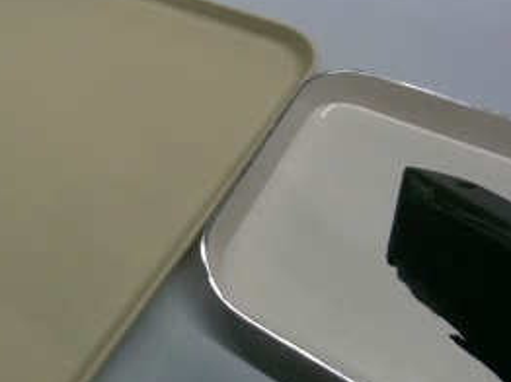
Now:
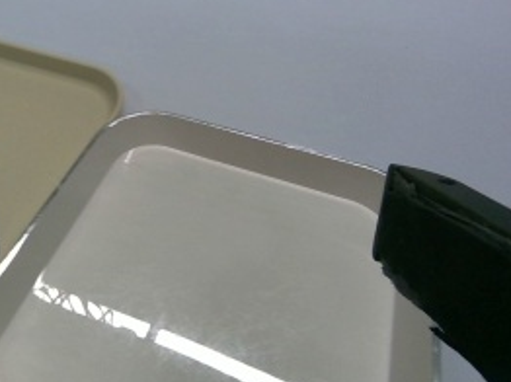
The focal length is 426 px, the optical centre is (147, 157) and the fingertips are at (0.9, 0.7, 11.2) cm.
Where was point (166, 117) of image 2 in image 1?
[364, 77]
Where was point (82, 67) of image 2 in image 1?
[272, 24]
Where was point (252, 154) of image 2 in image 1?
[455, 122]
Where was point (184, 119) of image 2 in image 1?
[383, 80]
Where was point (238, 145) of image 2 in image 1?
[442, 110]
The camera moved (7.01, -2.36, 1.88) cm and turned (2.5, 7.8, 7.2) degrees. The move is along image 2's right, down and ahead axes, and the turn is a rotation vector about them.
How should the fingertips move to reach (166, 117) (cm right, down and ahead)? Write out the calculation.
In image 1: (364, 77)
Lens distortion: small
Corrected for the turn = (364, 77) rotated by (-2.5, -7.8, -7.2) degrees = (284, 79)
Shift in x = 284 - 166 = 118 px
Pixels from centre = 284 - 147 = 137 px
Depth = (focal length * move right - pixels from centre * move ahead) / shift = (426 * 7.01 - 137 * 1.88) / 118 = (2986.26 - 257.56) / 118 = 2728.7 / 118 = 23.1 cm
Right of the camera = (x - centre x) * depth / focal length = (166 - 147) * 23.1 / 426 = 1.0 cm
Down from the camera = (y - centre y) * depth / focal length = (117 - 157) * 23.1 / 426 = -2.2 cm
From the fingertips = (right, down, depth) - fingertips = (1.0, -2.2, 23.1) - (0.9, 0.7, 11.2) = (0.1, -2.9, 11.9) cm
Between the fingers? no
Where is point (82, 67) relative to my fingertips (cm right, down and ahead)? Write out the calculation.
In image 1: (272, 24)
Lens distortion: small
Corrected for the turn = (272, 24) rotated by (-2.5, -7.8, -7.2) degrees = (194, 37)
Shift in x = 194 - 82 = 112 px
Pixels from centre = 194 - 147 = 47 px
Depth = (focal length * move right - pixels from centre * move ahead) / shift = (426 * 7.01 - 47 * 1.88) / 112 = (2986.26 - 88.36) / 112 = 2897.9 / 112 = 25.9 cm
Right of the camera = (x - centre x) * depth / focal length = (82 - 147) * 25.9 / 426 = -4.0 cm
Down from the camera = (y - centre y) * depth / focal length = (67 - 157) * 25.9 / 426 = -5.5 cm
From the fingertips = (right, down, depth) - fingertips = (-4.0, -5.5, 25.9) - (0.9, 0.7, 11.2) = (-4.9, -6.2, 14.7) cm
Between the fingers? no
